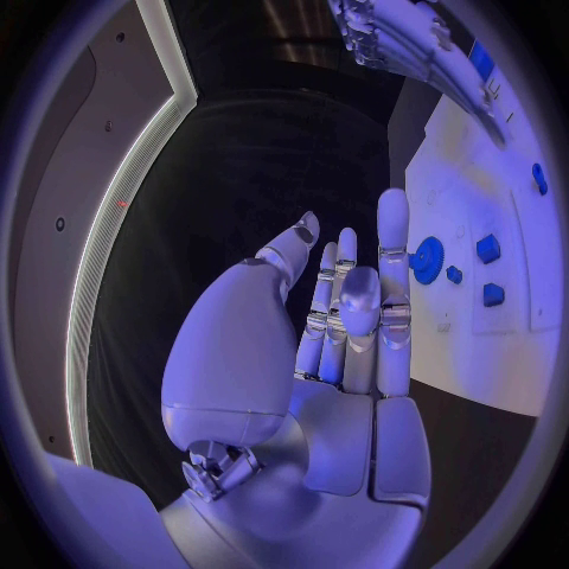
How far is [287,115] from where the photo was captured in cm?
77.3

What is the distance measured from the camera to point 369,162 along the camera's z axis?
0.66 meters

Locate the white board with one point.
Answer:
(473, 344)

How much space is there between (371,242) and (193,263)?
32.77 inches

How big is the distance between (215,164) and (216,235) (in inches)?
15.87

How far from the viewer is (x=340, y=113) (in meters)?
0.72

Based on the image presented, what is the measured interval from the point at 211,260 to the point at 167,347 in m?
0.45

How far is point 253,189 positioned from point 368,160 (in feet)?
1.94

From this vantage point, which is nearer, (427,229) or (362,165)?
(427,229)

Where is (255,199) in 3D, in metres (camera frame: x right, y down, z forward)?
(-0.150, -0.324, 0.719)

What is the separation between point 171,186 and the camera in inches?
34.10

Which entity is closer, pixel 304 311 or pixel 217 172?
pixel 304 311

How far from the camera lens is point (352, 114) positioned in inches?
27.87

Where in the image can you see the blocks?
(487,248)

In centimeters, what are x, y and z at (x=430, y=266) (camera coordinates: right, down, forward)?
(20.7, -2.2, 17.7)

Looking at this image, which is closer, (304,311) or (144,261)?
(304,311)

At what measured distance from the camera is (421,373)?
7.01 inches

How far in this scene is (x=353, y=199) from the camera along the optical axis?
64.6cm

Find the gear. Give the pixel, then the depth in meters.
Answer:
[428, 257], 0.177 meters

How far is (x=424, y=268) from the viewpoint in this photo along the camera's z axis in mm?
185
